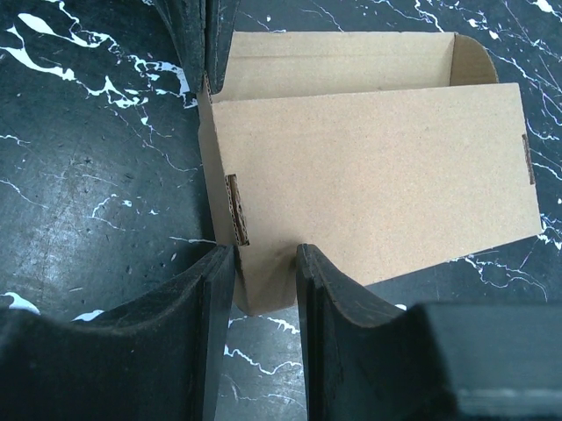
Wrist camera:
how far ahead of the gripper tips is the box at <370, 146> along its axis
=> about 4.7 cm
Would the gripper have to move left or right to meet the box at <370, 146>?
=> right
